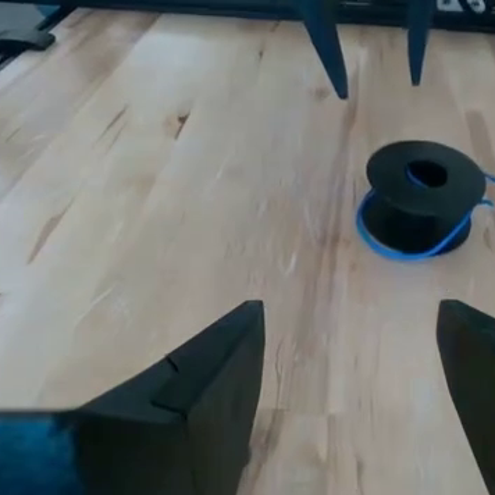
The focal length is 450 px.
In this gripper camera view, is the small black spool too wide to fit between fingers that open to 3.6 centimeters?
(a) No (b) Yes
b
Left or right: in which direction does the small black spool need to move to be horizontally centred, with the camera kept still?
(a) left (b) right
a
